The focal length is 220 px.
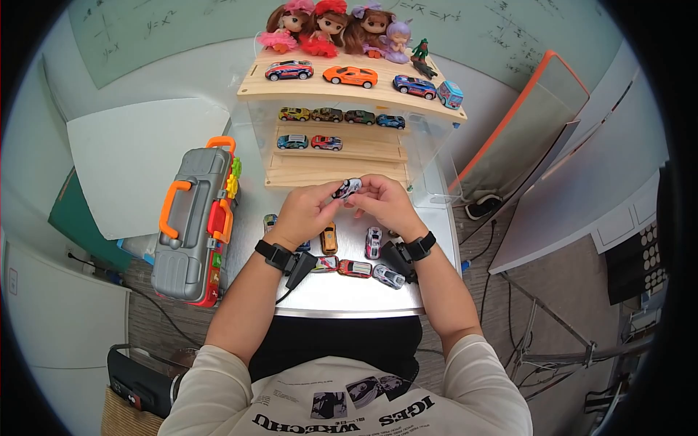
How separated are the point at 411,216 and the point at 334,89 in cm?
23.4

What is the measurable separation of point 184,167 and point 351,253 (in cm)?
35.2

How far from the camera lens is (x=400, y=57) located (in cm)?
29.7

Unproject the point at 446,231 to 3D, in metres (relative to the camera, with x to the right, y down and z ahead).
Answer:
(0.259, 0.030, 0.475)

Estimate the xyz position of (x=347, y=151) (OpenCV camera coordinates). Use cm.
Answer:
(2.8, -14.4, 46.7)

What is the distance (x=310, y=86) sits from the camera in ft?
0.828

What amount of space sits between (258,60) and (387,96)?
0.211 metres

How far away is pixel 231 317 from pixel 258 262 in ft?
0.327

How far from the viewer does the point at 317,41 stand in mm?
273

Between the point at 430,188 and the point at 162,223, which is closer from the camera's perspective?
the point at 162,223

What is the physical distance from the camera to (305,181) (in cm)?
46.8

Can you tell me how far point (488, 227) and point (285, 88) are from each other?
5.374ft

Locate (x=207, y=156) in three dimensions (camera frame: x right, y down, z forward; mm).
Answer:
(-221, -108, 331)

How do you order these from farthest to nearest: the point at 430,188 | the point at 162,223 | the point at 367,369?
the point at 430,188 > the point at 367,369 > the point at 162,223

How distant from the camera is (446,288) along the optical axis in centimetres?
34.5

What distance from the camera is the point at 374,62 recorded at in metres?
0.299

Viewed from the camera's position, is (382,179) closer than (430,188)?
Yes

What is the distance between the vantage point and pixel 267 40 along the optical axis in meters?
0.258

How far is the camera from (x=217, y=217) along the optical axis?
0.318 meters

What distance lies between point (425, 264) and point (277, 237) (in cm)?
26.0

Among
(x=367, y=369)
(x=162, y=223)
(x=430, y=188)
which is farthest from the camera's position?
(x=430, y=188)

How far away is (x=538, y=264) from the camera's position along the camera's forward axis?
1292 millimetres
